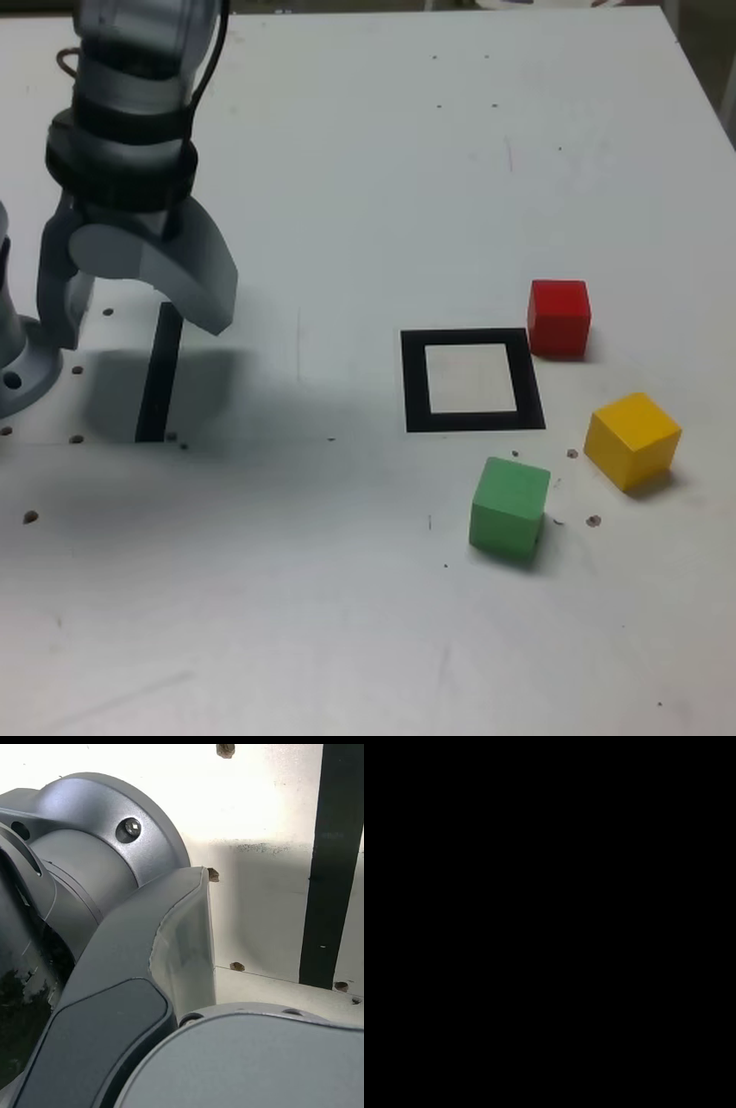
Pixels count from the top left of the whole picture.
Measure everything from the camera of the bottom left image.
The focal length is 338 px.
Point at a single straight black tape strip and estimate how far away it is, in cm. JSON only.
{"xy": [341, 850], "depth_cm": 15.5}
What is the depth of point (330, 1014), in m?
0.220
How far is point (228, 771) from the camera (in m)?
0.152
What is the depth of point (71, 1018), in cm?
6.8
